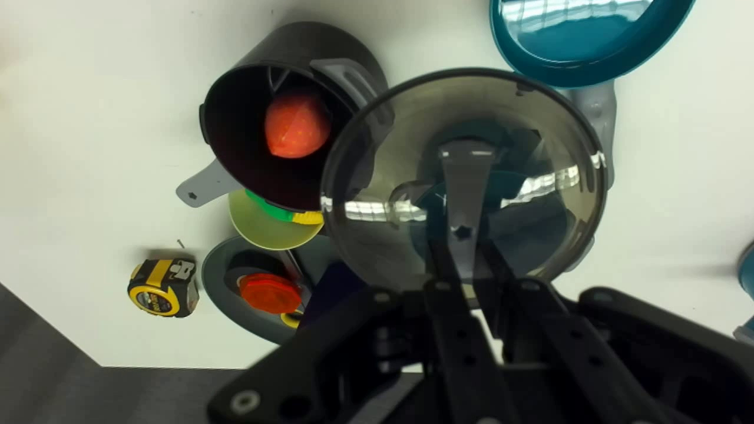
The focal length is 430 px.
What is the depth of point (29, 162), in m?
0.442
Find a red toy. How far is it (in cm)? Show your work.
Position in the image: (295, 124)
Endpoints: (295, 88), (299, 158)
Apparent size = √((299 − 295)² + (158 − 88)²) = 70 px
Actual size ≈ 5.0 cm
Distance = focal length × actual size / apparent size = 430 × 5.0 / 70 = 30.7 cm
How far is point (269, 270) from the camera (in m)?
0.452
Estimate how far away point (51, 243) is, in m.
0.530
